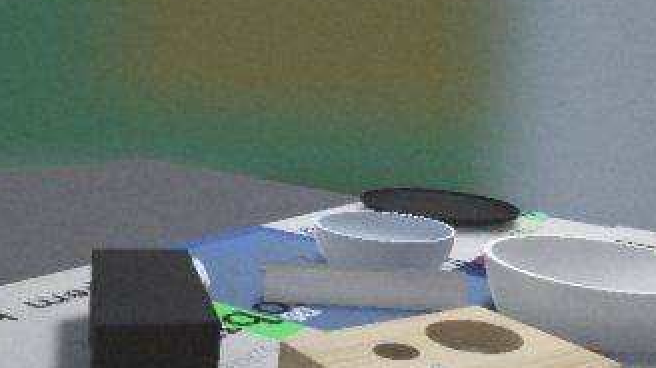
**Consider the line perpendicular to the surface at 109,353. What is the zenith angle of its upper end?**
90 degrees

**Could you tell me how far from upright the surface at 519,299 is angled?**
18 degrees

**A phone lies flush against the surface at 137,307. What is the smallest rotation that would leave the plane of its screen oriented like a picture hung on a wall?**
90 degrees

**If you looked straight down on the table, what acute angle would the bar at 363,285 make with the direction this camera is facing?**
89 degrees

